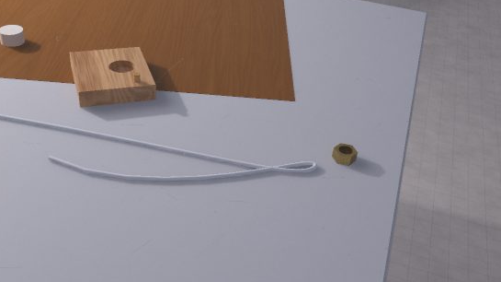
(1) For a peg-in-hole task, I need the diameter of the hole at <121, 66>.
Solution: 2 cm.
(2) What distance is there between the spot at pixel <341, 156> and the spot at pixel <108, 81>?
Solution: 20 cm.
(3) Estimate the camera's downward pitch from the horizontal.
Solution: 35 degrees.
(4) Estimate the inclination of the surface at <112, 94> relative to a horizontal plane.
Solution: 89 degrees.
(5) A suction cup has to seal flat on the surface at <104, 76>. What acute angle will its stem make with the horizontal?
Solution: 90 degrees.
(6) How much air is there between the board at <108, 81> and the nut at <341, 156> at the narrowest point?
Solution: 16 cm.
